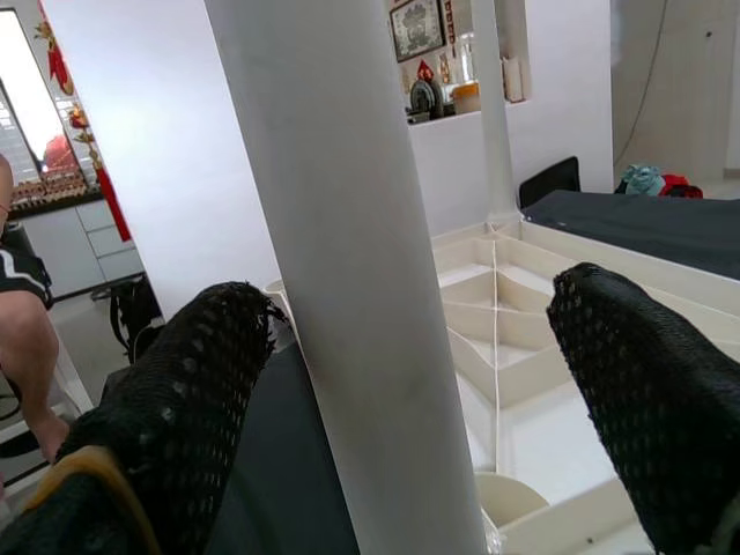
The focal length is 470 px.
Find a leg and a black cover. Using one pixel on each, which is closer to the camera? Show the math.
Leg: at (19, 306), depth ≈ 92.8 cm
Black cover: at (659, 386), depth ≈ 6.5 cm
Comparison: 6.5 < 92.8
Answer: black cover
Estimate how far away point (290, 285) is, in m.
0.096
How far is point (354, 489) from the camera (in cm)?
10.7
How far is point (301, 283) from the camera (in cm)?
9.4
